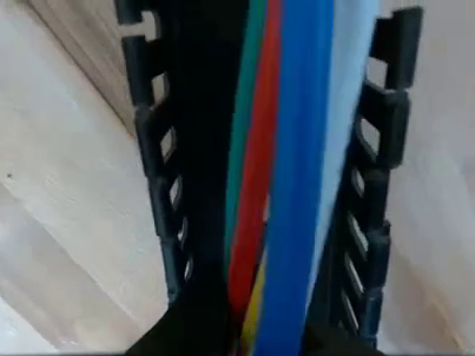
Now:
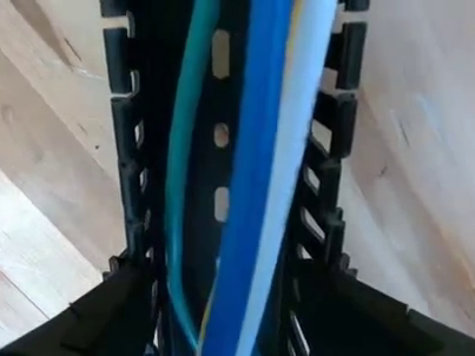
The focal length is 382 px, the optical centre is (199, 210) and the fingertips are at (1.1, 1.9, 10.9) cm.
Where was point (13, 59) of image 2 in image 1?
out of view
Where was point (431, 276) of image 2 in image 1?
[404, 323]
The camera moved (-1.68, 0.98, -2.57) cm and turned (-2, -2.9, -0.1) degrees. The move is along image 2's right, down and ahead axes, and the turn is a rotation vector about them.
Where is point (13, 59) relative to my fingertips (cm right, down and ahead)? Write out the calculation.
In image 1: out of view, so can't triangulate
Estimated depth ≈ 15.0 cm
Right of the camera = (x - centre x) × depth / focal length = (13 - 199) × 15.0 / 382 = -7.3 cm
Down from the camera = (y - centre y) × depth / focal length = (59 - 210) × 15.0 / 382 = -5.9 cm
From the fingertips = (right, down, depth) - fingertips = (-7.3, -5.9, 15.0) - (1.1, 1.9, 10.9) = (-8.4, -7.8, 4.1) cm
Between the fingers? no
